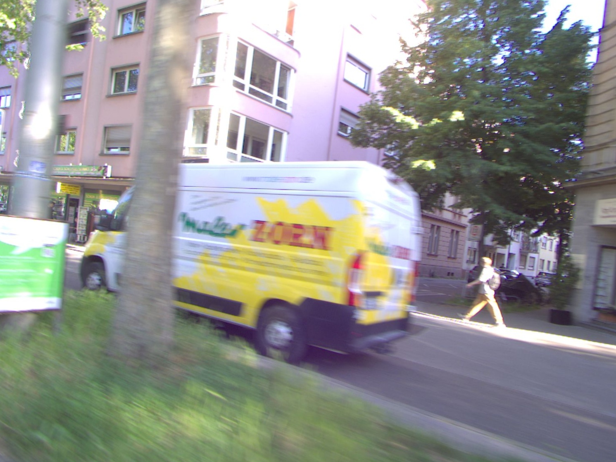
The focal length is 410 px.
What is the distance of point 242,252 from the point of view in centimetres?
527

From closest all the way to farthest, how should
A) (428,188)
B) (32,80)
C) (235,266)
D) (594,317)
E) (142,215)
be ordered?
(142,215) < (32,80) < (235,266) < (594,317) < (428,188)

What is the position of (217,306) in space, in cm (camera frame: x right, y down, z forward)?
(-120, 96, 535)

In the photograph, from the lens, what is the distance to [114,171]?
19.8 metres

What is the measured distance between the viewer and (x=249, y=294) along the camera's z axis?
5111 millimetres

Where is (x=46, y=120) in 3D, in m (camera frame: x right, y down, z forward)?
(-2.53, -1.03, 4.00)

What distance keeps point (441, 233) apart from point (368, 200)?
28.9m

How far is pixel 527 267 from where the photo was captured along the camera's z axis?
156 ft

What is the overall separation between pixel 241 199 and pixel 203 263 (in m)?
1.00

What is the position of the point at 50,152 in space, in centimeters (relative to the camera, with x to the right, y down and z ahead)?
(-253, -74, 405)

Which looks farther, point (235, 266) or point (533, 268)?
point (533, 268)

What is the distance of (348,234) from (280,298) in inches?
44.5

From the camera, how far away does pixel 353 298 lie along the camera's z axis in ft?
14.6

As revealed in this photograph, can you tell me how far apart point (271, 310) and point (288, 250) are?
872mm

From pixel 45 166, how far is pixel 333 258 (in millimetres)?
3052

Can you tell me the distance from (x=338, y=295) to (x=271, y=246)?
1.11m

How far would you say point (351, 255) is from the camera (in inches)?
176

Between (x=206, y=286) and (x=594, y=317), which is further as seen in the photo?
(x=594, y=317)

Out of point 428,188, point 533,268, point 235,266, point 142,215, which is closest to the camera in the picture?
point 142,215

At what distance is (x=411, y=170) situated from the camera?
13501 millimetres

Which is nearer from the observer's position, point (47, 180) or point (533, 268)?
point (47, 180)

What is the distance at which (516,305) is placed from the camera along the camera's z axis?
15959 millimetres

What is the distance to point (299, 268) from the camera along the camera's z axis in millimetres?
4794
